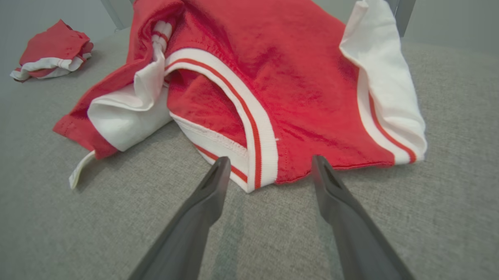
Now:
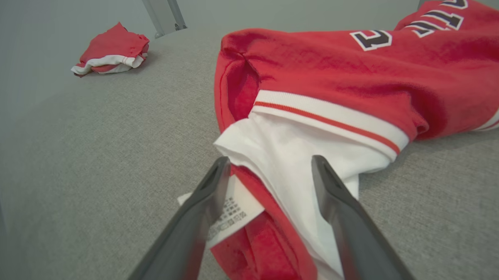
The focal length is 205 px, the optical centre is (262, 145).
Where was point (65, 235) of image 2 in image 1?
out of view
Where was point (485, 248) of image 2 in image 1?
[436, 275]
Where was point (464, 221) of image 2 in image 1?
[414, 242]
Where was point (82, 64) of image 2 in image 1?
[20, 68]
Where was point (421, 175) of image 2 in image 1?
[370, 187]
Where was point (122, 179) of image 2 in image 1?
[42, 206]
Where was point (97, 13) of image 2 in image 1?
[46, 10]
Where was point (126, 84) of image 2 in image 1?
[63, 90]
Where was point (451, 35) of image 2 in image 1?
moved
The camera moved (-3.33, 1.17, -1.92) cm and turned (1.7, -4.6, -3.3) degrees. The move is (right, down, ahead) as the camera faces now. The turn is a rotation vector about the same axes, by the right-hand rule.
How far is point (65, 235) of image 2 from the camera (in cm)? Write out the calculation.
In image 1: out of view, so can't triangulate
Depth ≈ 15.3 cm
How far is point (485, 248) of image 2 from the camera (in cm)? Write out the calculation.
In image 1: (436, 275)
Lens distortion: too large to triangulate
Depth ≈ 9.7 cm
